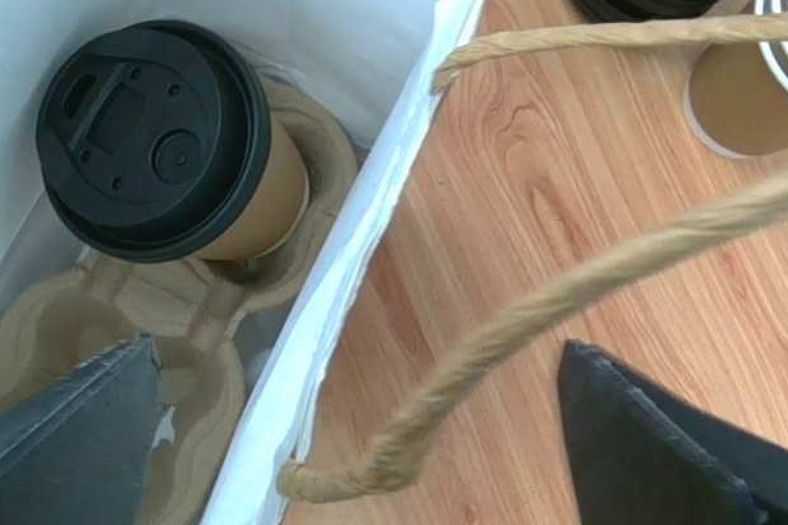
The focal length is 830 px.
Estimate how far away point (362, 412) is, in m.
0.40
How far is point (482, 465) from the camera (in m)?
0.40
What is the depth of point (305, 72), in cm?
35.3
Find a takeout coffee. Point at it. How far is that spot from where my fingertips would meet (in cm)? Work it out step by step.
Where the fingertips would meet: at (353, 361), depth ≈ 14.9 cm
Takeout coffee: at (177, 181), depth ≈ 28.2 cm
Ahead = object depth − fingertip depth = 28.2 − 14.9 = 13.3 cm
Right of the fingertips ≈ -6.1 cm
Down from the fingertips ≈ -4.6 cm
Distance = √(ahead² + right² + down²) = √(13.3² + (-6.1)² + (-4.6)²) = 15.3 cm
